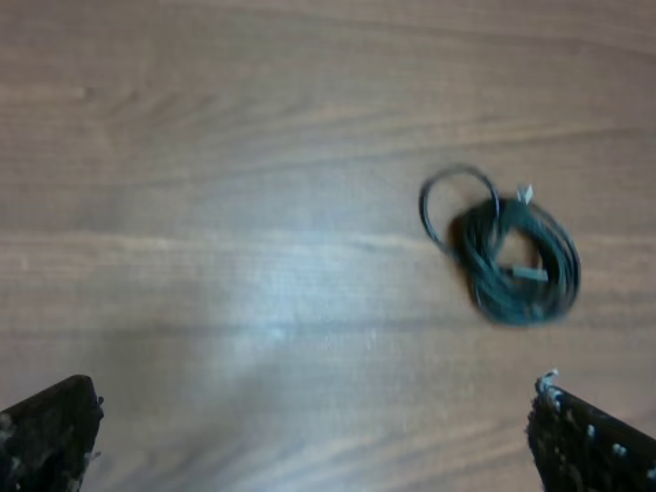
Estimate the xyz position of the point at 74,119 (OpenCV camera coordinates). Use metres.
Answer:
(-0.202, -0.101, 0.348)

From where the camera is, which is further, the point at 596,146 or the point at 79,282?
the point at 596,146

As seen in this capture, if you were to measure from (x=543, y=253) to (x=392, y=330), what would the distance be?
0.521 feet

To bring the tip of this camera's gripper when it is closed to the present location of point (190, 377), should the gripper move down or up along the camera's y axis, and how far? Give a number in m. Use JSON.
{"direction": "down", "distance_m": 0.066}

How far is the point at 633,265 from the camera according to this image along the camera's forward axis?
17.42 inches

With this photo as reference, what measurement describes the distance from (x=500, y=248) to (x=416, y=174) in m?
0.104

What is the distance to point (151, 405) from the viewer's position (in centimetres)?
32.3

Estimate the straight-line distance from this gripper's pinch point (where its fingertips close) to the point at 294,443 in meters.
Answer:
0.274

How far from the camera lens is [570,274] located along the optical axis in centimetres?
40.1

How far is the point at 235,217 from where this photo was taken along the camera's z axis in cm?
36.3

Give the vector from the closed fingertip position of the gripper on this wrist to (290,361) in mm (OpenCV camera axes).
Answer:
(-27, 58, 257)

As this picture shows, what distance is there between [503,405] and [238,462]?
0.228 meters

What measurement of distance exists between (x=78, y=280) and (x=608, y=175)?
501mm

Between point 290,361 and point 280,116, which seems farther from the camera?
point 280,116

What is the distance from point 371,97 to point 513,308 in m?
0.226

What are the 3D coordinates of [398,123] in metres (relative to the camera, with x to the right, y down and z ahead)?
(0.065, -0.113, 0.413)

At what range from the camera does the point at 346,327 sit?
0.367 meters

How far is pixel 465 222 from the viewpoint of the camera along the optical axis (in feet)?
1.282

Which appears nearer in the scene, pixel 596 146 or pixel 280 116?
pixel 280 116

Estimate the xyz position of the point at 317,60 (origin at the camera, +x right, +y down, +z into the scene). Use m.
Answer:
(-0.009, -0.170, 0.406)

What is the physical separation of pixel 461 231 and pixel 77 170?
0.326 m

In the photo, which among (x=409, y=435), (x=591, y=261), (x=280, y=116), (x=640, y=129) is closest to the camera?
(x=409, y=435)

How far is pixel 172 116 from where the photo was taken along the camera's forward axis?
0.367 m

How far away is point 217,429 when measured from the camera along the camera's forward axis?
0.331 m

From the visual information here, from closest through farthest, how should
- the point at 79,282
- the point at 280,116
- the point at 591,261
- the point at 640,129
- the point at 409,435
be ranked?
1. the point at 79,282
2. the point at 409,435
3. the point at 280,116
4. the point at 591,261
5. the point at 640,129

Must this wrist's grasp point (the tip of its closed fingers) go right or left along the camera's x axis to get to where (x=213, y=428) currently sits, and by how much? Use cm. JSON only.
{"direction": "left", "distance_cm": 8.3}

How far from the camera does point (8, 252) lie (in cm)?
32.0
